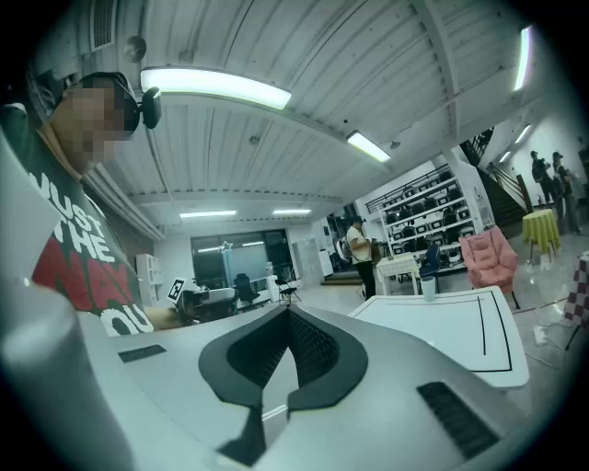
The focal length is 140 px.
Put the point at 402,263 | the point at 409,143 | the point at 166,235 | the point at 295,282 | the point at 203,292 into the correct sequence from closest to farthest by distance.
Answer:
the point at 203,292 < the point at 402,263 < the point at 409,143 < the point at 166,235 < the point at 295,282

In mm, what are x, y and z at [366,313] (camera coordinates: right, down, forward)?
(430, 459, 699)

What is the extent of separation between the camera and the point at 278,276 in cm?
501.0

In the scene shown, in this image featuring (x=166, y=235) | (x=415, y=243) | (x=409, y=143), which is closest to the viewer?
(x=409, y=143)

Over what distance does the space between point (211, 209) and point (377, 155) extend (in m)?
3.84

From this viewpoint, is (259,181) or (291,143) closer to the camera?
(291,143)

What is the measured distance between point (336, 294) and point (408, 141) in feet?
13.45

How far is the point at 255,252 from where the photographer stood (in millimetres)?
4927

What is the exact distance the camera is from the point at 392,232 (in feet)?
10.48

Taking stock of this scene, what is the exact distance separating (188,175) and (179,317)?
2574mm

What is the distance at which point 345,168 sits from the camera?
2.90 meters

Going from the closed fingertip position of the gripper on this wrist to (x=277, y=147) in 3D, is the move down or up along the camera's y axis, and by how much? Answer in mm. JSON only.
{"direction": "up", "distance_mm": 1435}

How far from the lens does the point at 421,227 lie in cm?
240.3

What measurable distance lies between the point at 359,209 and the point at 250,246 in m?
5.73

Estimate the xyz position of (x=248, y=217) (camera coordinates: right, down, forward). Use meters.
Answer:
(-1.538, -0.602, 4.523)

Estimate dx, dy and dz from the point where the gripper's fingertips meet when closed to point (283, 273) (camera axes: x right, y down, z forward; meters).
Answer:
(-0.363, 1.396, 5.019)

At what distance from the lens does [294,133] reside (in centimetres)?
176.3

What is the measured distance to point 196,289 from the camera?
0.31 metres

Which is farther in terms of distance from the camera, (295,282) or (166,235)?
(295,282)

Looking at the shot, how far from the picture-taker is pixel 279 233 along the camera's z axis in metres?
5.51

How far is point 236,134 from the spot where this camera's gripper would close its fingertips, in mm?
2137

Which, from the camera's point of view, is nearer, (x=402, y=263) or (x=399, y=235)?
(x=402, y=263)

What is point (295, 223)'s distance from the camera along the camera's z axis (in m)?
5.82

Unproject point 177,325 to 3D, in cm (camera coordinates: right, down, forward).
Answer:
(-28.6, 22.1, 24.5)

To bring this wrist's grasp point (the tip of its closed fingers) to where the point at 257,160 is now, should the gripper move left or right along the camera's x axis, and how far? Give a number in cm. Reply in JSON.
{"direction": "left", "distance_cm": 60.7}

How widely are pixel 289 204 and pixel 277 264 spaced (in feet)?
7.48

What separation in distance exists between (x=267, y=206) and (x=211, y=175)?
2.01 metres
